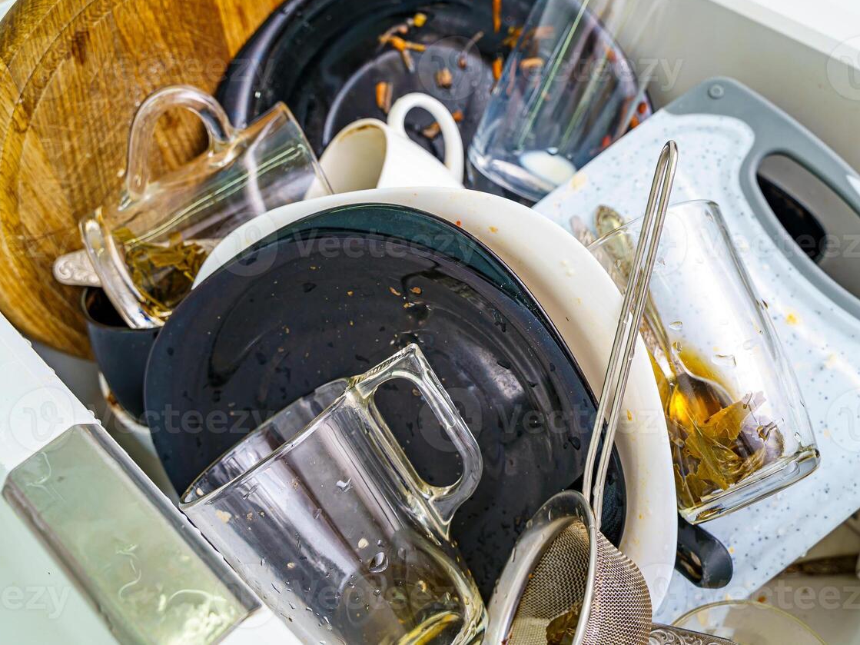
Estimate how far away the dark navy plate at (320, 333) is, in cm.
45.1
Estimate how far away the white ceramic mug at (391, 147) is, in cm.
56.2
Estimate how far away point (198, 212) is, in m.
0.56
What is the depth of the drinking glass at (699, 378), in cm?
44.7
